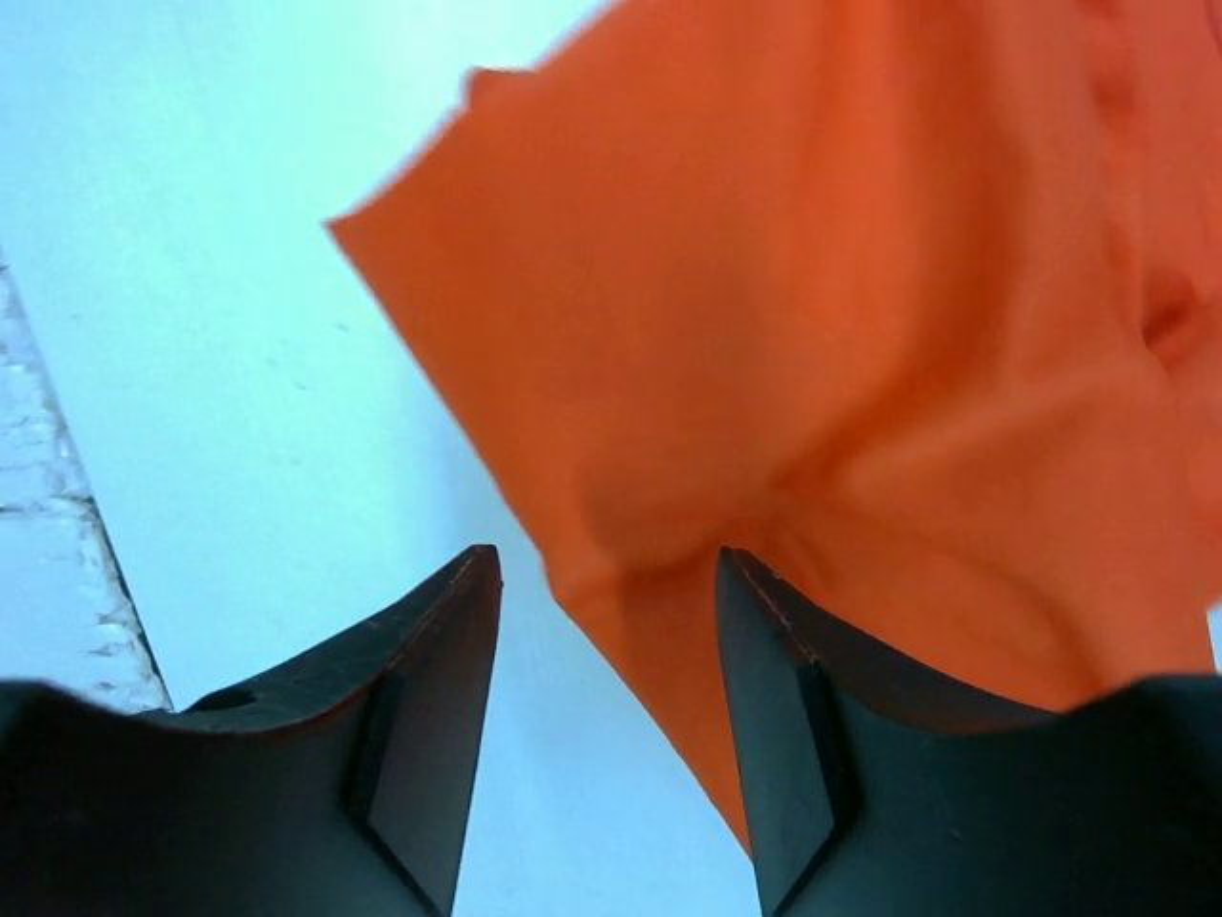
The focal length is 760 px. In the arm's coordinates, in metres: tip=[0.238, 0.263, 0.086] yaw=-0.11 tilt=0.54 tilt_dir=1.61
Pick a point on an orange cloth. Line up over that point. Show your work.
Orange cloth: at (837, 287)
Spot straight below the gripper: (625, 475)
Error right in the image ≈ 0.051 m
Error up in the image ≈ 0.047 m
Image right, in the arm's axes = (cos(yaw), sin(yaw)) = (cos(-0.11), sin(-0.11)) = (0.994, -0.110)
Image up, in the arm's axes = (-sin(yaw), cos(yaw)) = (0.110, 0.994)
Move = error right × image right + error up × image up = 0.051 × (0.994, -0.110) + 0.047 × (0.110, 0.994) = (0.056, 0.041) m
Target = tip + move = (0.238, 0.263) + (0.056, 0.041) = (0.294, 0.304) m
Length of the move = √(0.056² + 0.041²) = 0.069 m
Lined up before moving (within 0.02 m)? 0.069 ≥ 0.02, so no
